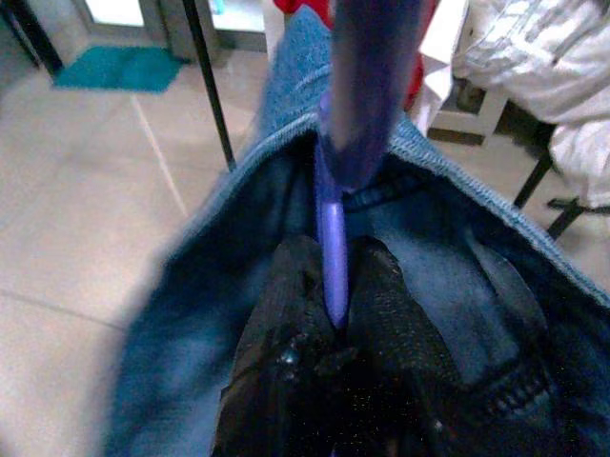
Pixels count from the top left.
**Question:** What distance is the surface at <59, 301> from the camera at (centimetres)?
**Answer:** 91.6

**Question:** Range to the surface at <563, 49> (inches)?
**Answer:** 18.9

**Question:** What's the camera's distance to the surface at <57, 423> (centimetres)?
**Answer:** 76.4

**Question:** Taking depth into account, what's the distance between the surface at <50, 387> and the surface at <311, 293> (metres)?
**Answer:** 0.959

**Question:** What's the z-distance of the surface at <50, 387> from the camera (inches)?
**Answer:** 31.5

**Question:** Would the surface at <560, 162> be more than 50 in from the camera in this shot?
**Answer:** no

